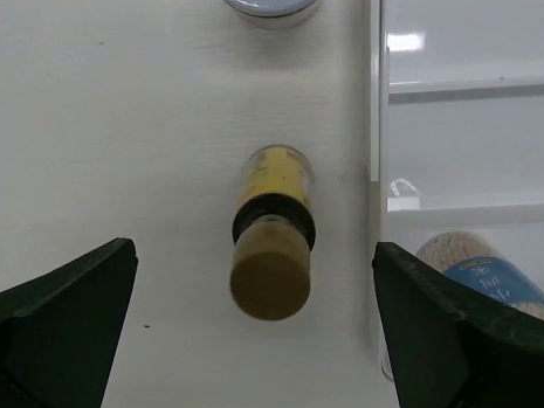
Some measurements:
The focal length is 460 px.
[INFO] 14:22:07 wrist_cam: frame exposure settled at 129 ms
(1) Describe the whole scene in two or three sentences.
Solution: A small bottle with a brownish-gold cap and a yellow label is on a pale surface between two dark gripper fingers. To the right is a white, glossy tray or organizer with compartments, holding a container with a blue label. Part of another round, shiny object shows at the top edge.
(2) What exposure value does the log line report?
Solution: The log line reports an exposure of 129 ms.
(3) Quick one: the loose yellow bottle at (272, 244) nearer the lens than the tabletop at (78, 90)?
Solution: Yes.
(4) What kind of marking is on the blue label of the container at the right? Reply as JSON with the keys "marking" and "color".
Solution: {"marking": "lettering", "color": "white"}
(5) Let me know the depth of the point at (489, 153). (in millimeters)
Solution: About 285 mm.
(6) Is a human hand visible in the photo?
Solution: No, there isn't one.
